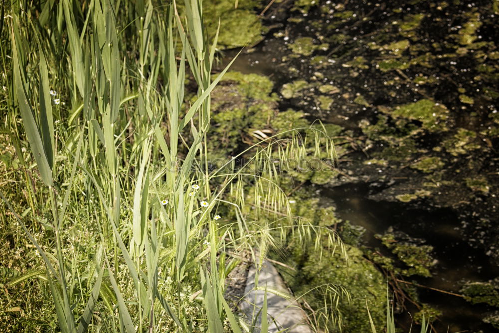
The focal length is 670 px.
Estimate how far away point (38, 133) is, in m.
1.43
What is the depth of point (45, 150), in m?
1.47
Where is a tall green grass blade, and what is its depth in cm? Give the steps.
Pixel: (30, 120)
Edges: (15, 22), (48, 184)
Span in the image = √((48 - 15)² + (184 - 22)²) = 165 px
Real span ≈ 35.0 cm
Distance = focal length × real span / span in the image = 670 × 35.0 / 165 = 142.1 cm
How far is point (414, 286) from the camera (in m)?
2.11
